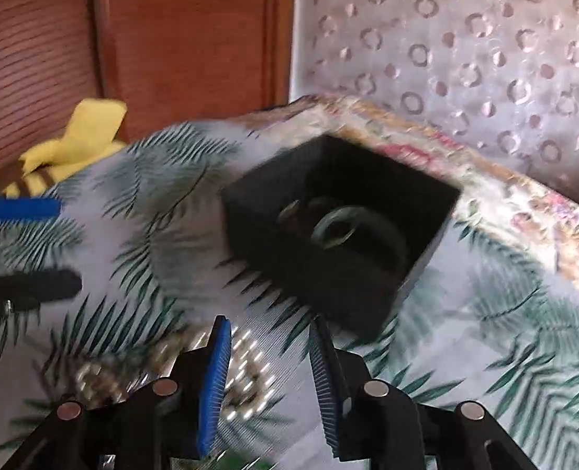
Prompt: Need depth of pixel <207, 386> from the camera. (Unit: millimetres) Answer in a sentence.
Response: In camera coordinates, pixel <207, 386> has a depth of 75mm.

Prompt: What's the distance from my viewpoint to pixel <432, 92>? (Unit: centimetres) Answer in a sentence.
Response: From the lens, pixel <432, 92> is about 169.9cm away.

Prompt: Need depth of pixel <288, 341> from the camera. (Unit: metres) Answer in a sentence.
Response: The camera is separated from pixel <288, 341> by 0.182m.

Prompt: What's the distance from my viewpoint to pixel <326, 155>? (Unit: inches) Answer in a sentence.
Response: Measured from the camera, pixel <326, 155> is 10.8in away.

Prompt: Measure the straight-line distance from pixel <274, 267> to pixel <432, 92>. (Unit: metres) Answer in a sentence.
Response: distance from pixel <274, 267> to pixel <432, 92> is roughly 1.960m

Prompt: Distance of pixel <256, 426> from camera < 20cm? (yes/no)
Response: Yes.

